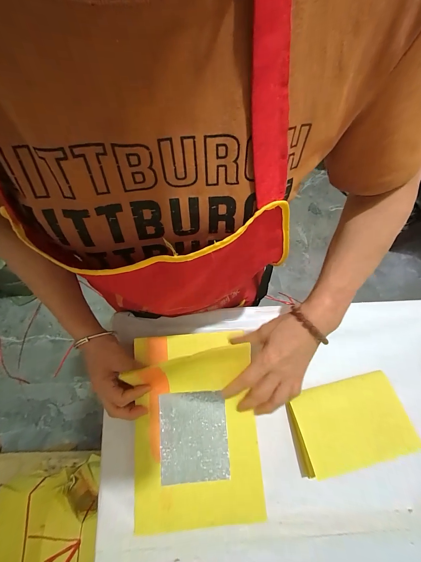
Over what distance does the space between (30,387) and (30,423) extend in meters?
0.158

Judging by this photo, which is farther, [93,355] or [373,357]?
[373,357]

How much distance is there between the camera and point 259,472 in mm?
318

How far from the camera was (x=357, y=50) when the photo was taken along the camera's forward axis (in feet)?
0.467

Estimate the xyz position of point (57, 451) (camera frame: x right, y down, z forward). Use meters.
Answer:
(-0.673, 0.750, 1.100)

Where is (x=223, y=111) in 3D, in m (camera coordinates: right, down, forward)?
(0.007, -0.097, 0.143)

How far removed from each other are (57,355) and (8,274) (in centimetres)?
44.7

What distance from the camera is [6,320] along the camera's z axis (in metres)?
1.297

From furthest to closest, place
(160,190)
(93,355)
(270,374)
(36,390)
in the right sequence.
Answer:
(36,390) > (93,355) > (270,374) > (160,190)

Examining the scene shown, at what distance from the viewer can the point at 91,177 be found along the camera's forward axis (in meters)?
0.156

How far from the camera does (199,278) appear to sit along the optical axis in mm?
238

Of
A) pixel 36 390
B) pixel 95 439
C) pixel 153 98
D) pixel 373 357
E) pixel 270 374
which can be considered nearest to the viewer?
pixel 153 98

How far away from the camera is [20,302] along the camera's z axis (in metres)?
1.324

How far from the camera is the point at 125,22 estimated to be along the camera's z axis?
0.110m

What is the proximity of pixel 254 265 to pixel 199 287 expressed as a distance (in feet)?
0.205

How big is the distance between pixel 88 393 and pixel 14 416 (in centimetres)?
32.5

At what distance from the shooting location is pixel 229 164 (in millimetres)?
163

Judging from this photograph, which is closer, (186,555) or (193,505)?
(193,505)

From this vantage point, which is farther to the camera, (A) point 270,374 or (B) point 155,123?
(A) point 270,374

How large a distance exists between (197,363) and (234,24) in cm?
32.5

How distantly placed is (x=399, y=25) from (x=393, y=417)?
1.422 feet

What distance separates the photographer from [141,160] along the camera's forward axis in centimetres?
15.2

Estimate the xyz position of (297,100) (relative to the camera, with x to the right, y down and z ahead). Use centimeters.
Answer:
(5.2, -10.8, 15.0)
